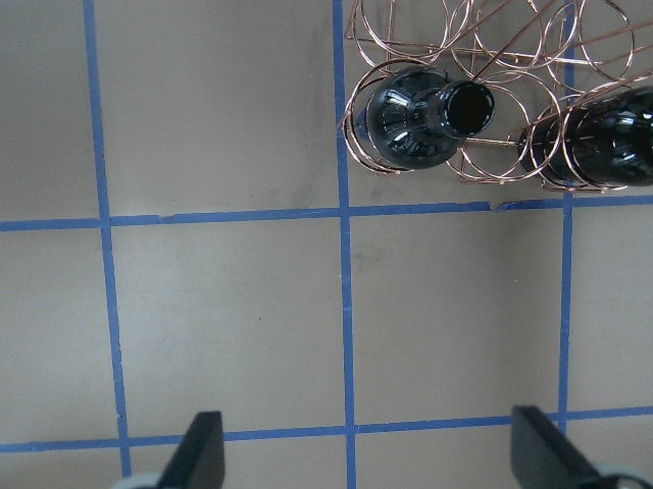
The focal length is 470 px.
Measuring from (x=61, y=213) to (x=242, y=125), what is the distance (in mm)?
205

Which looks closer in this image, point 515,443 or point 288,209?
point 515,443

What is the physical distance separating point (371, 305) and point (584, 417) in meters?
0.276

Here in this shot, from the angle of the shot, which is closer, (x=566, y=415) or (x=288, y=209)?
(x=288, y=209)

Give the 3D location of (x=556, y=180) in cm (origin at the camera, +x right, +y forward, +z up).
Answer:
(24.0, 49.9, 6.7)

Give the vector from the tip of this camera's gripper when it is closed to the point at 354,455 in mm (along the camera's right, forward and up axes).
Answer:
(17, 366, -177)

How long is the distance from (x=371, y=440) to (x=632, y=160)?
37.4cm

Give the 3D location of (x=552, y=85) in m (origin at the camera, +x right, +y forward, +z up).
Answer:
(0.232, 0.491, 0.166)

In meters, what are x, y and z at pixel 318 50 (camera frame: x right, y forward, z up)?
(-0.010, 0.476, 0.195)

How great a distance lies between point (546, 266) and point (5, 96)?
582 millimetres

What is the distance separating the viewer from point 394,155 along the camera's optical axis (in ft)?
1.143

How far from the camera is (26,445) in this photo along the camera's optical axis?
50.8 centimetres

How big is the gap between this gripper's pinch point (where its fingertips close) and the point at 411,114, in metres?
0.215

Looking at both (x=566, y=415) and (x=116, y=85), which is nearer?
(x=116, y=85)

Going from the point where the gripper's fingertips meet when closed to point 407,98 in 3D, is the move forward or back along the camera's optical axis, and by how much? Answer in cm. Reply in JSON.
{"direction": "forward", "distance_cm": 16.3}

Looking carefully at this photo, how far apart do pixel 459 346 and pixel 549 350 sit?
10.1cm

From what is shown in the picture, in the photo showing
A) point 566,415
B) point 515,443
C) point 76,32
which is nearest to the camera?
point 515,443

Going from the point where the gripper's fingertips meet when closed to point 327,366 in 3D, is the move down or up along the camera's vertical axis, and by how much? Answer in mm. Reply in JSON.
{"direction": "down", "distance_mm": 74}

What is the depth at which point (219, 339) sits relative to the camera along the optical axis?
50.5 centimetres

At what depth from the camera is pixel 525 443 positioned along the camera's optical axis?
0.134 m

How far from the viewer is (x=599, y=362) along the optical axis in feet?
1.729

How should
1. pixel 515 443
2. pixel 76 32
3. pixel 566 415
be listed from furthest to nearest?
pixel 566 415, pixel 76 32, pixel 515 443

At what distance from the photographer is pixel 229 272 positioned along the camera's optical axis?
1.632ft

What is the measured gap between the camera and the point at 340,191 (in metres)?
0.493

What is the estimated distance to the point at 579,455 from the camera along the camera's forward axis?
11.4cm

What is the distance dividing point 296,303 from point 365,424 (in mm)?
156

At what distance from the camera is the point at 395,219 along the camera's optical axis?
49.9 centimetres
